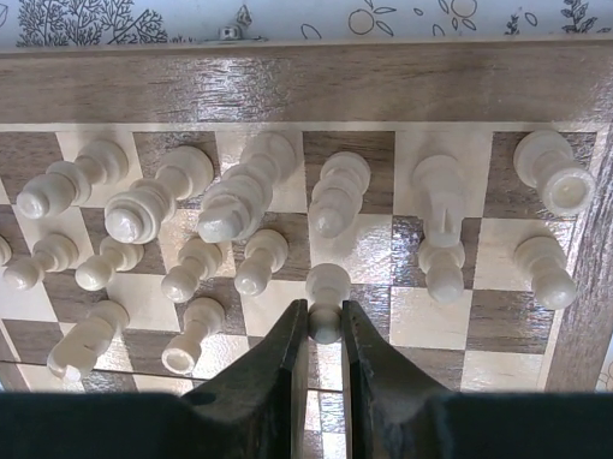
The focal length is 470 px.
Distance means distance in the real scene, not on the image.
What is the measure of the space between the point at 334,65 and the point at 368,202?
0.153ft

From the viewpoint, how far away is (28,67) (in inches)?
6.58

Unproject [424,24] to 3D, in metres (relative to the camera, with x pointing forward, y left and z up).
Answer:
(0.159, -0.040, 0.069)

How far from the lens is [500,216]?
158 mm

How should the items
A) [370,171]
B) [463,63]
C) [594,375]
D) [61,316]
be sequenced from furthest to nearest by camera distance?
[61,316] > [594,375] > [370,171] > [463,63]

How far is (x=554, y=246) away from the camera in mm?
154

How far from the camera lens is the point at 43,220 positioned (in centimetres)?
19.6

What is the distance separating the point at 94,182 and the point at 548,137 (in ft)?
0.481

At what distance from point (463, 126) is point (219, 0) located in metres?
0.095

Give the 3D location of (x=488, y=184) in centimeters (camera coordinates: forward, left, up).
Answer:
(15.4, -6.1, 1.5)

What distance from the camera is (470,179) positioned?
15.5 centimetres

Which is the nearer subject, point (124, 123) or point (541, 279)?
point (541, 279)

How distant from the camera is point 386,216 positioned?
0.546 feet

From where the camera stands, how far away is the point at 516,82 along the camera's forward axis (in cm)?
13.9

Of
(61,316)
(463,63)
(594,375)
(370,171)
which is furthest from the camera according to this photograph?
(61,316)

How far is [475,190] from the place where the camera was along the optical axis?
0.156 m

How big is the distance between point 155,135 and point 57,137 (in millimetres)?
39

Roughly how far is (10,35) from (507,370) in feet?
0.781

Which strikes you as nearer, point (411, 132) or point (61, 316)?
point (411, 132)

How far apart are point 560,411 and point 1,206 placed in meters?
0.219

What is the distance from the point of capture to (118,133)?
0.172 meters

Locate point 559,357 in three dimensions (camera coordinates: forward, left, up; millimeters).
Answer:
(180, -101, -51)
